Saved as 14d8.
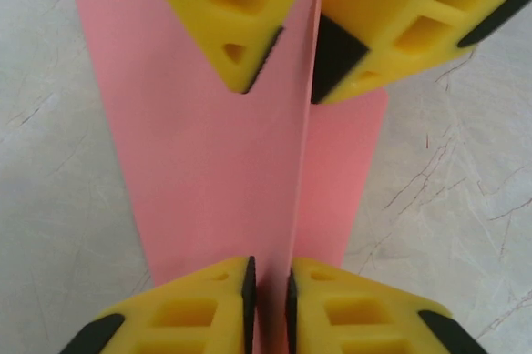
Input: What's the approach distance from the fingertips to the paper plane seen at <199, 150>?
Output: 45mm
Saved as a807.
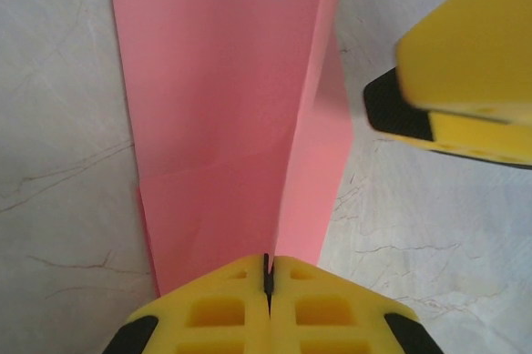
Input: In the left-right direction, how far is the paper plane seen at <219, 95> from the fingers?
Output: left by 16mm
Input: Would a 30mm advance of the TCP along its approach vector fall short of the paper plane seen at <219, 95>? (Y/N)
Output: Y
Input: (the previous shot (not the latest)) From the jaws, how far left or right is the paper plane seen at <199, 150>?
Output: left by 24mm
